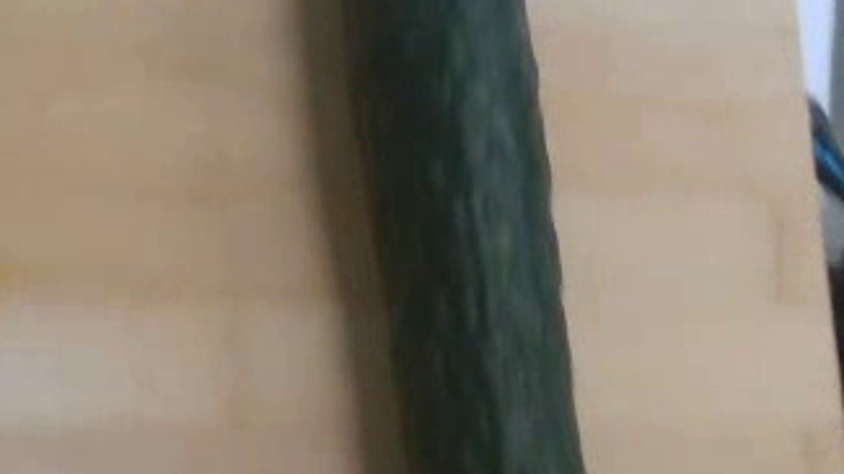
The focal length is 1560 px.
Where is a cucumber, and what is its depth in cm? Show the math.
Location: (446, 86)
Endpoints: (381, 268), (555, 239)
Size in the image = sqrt((555 - 381)^2 + (268 - 239)^2) = 176 px
True size ≈ 3.2 cm
Depth = focal length * true size / size in the image = 1560 * 3.2 / 176 = 28.4 cm
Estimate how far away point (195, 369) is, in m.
0.295
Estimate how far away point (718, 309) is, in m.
0.318
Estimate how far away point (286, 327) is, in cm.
30.0
